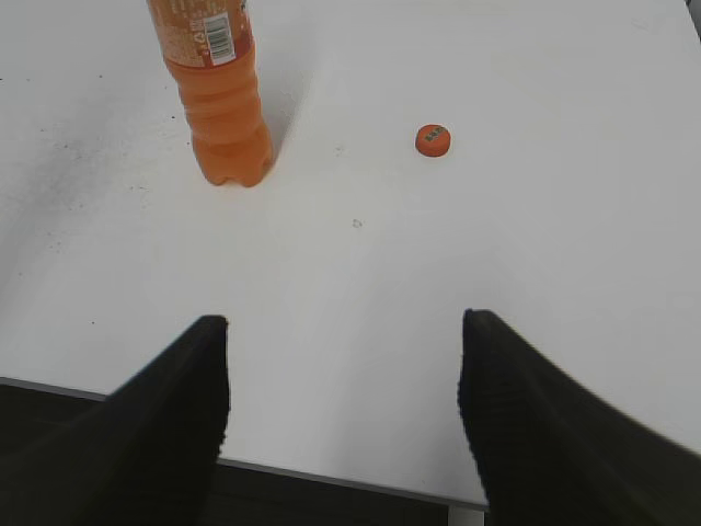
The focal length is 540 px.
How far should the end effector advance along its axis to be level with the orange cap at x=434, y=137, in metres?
0.357
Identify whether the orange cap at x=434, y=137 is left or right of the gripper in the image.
right
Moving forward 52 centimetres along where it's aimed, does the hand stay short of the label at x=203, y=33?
No.
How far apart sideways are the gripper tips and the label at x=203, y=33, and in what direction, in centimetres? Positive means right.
-8.5
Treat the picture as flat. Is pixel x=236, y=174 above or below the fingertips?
Above.
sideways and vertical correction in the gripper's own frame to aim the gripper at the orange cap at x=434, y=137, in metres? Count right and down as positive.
0.081, 0.035
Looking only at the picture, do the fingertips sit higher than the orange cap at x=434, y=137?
No.
